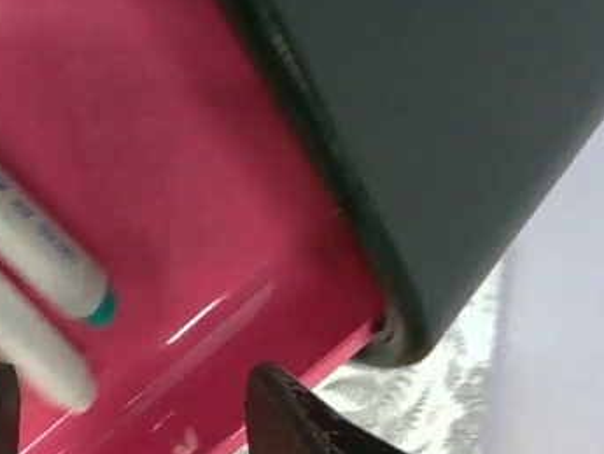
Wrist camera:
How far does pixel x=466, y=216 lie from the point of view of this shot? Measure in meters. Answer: 0.171 meters from the camera.
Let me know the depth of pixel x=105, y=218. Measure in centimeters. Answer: Approximately 16.9 centimeters.
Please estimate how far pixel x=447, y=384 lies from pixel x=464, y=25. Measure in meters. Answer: It's about 0.379 meters.
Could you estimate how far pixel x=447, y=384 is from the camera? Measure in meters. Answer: That's 0.506 meters.
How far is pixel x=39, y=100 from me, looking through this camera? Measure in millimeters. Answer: 153 millimeters or so.
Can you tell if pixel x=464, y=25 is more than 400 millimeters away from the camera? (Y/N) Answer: N.
